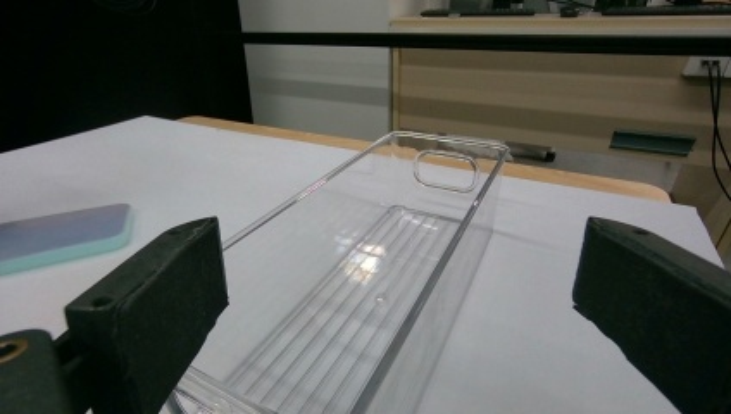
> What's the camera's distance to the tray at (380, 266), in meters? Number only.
0.271
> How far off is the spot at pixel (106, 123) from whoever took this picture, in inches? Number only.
50.7
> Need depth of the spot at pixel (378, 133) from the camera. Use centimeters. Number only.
161.7
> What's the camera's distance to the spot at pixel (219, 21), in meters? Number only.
1.441
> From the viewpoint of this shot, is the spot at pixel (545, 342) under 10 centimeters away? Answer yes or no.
No.
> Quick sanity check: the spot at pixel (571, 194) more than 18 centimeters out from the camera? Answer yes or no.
Yes.
